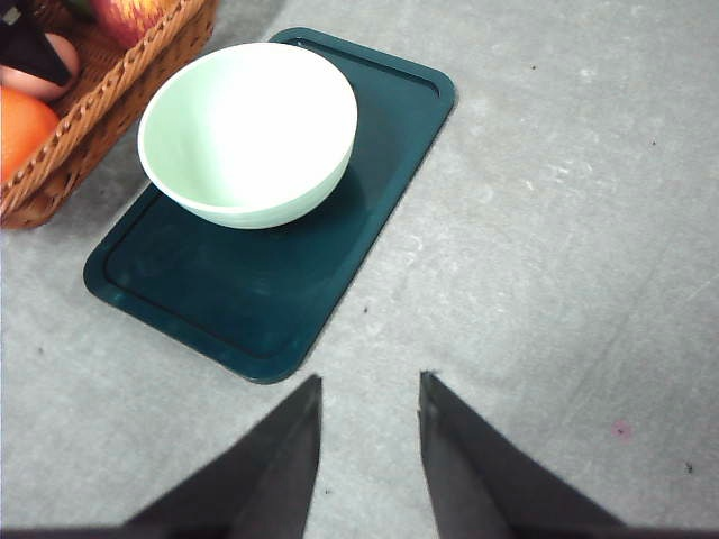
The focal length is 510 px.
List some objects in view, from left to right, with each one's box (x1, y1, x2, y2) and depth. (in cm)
1. brown wicker basket: [0, 0, 218, 228]; 32.8 cm
2. orange fruit: [0, 86, 58, 183]; 32.9 cm
3. brown egg: [0, 34, 80, 102]; 36.8 cm
4. dark green tray: [84, 28, 454, 383]; 32.1 cm
5. light green bowl: [138, 43, 357, 229]; 35.9 cm

